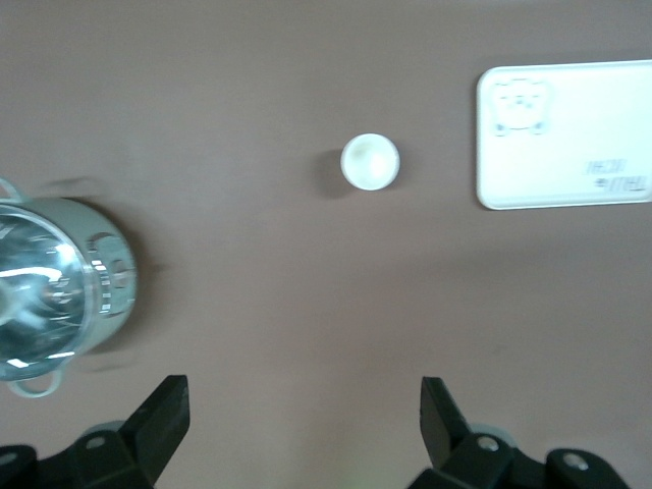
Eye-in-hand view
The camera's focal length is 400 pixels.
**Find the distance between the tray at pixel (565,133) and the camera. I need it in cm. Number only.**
63.2

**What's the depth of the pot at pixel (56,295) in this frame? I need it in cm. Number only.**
58.3

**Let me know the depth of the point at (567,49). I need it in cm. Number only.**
61.6

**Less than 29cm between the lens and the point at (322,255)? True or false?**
False.

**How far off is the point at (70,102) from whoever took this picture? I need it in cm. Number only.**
61.2

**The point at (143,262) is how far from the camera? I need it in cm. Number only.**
65.0

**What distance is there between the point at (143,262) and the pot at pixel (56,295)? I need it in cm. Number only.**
12.9

